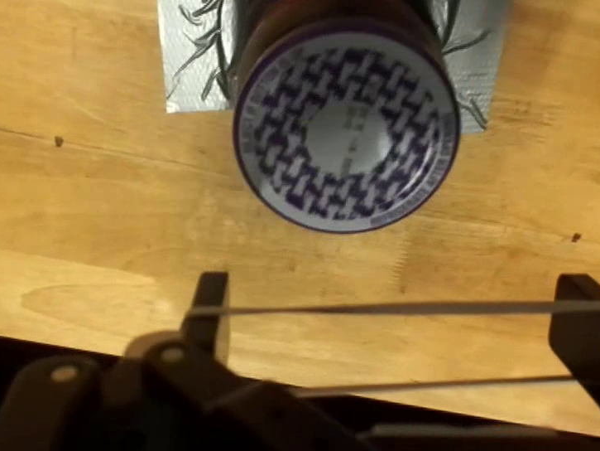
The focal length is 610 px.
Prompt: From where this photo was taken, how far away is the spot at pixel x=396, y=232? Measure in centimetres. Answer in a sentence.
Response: Measured from the camera, the spot at pixel x=396, y=232 is 35.3 centimetres away.

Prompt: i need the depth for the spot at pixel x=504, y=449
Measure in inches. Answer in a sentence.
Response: The spot at pixel x=504, y=449 sits 3.9 inches from the camera.

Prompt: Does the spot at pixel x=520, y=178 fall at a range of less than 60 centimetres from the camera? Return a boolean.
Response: true

